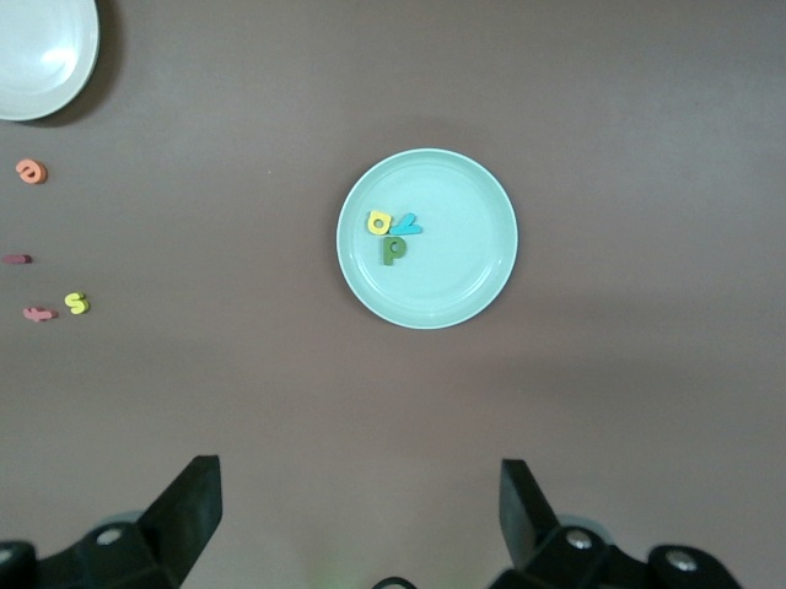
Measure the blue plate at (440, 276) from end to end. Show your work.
Real span ~ 19.9 cm
Edge pixels: (337, 238), (517, 238)
Span in pixels = 517 - 337 = 180 px
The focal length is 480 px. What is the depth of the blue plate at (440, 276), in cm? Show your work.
Distance from the camera = focal length * real span / span in pixels = 480 * 19.9 / 180 = 53.1 cm
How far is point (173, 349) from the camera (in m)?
0.581
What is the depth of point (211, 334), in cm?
57.6
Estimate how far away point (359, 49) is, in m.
0.501
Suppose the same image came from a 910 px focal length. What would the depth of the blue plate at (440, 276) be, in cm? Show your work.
Distance from the camera = focal length * real span / span in pixels = 910 * 19.9 / 180 = 100.6 cm
